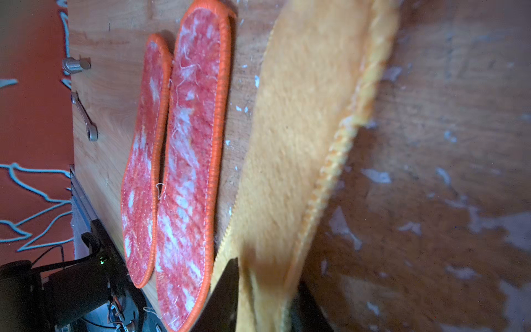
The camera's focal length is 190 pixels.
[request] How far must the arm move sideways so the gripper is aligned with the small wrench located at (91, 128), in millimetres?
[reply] From here, 254 mm to the left.
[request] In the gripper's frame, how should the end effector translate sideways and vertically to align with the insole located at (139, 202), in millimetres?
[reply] Go 123 mm to the left and 30 mm down.
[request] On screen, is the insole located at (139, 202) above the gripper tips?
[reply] Yes.
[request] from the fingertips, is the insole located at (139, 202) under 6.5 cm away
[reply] No.
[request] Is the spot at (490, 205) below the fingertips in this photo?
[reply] No.
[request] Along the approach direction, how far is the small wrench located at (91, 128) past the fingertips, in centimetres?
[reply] About 20.4 cm along the axis.
